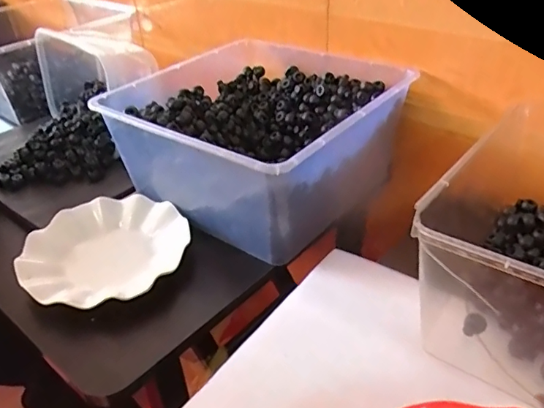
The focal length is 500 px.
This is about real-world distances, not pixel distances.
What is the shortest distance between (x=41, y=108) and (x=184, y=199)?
1.513ft

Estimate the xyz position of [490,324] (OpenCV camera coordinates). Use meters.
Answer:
(0.195, 0.108, 0.447)

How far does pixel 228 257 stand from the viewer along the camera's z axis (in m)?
0.616

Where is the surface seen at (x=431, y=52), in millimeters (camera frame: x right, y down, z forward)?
(196, -186, 613)

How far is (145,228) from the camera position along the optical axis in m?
0.614

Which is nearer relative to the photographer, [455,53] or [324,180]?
[324,180]

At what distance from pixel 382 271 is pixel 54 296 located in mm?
342

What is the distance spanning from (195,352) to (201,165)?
0.763 feet

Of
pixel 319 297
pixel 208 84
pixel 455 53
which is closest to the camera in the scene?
pixel 319 297

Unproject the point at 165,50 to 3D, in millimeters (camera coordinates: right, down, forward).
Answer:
(-228, -330, 1069)

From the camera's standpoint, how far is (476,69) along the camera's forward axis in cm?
59.0

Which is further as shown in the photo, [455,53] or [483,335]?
[455,53]

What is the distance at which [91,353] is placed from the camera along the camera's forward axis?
53.2 cm

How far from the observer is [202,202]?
0.595 metres

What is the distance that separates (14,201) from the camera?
2.248 ft

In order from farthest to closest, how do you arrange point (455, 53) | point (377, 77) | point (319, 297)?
1. point (377, 77)
2. point (455, 53)
3. point (319, 297)

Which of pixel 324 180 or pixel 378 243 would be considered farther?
pixel 378 243

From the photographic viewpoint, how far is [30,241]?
577 millimetres

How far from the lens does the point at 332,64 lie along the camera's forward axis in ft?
2.293

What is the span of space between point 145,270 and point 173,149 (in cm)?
14.1

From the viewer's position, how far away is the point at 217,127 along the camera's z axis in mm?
649

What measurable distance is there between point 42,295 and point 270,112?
0.369 m

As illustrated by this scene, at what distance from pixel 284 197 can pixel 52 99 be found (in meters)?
0.590
